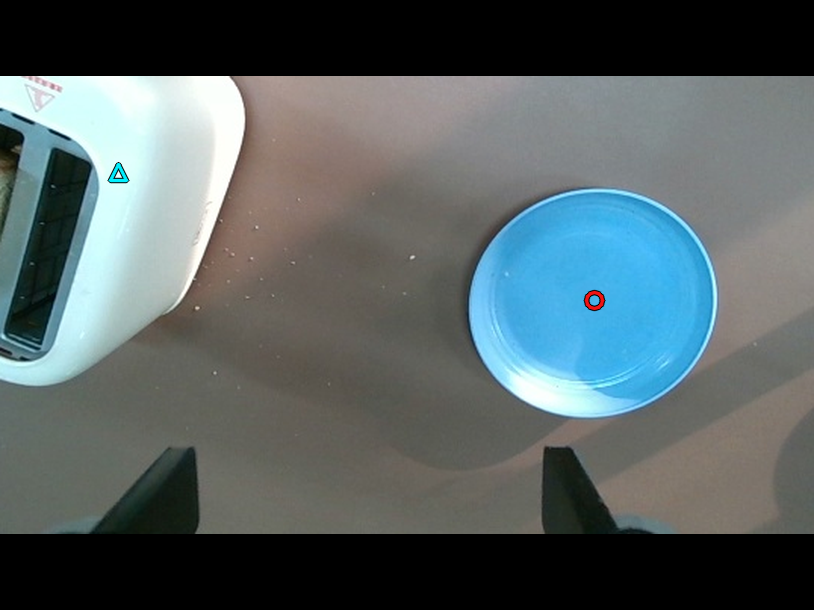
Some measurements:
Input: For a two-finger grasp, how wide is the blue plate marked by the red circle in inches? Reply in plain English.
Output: For the blue plate marked by the red circle, the width is 7.9 in.
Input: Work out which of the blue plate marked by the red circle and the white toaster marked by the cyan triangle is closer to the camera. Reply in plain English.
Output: Comparing the blue plate marked by the red circle and the white toaster marked by the cyan triangle, the smaller distance from the camera belongs to the white toaster.
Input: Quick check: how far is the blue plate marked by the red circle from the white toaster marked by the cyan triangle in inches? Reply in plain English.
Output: Measured in 3D, the distance from the blue plate marked by the red circle to the white toaster marked by the cyan triangle is 14.7 in.
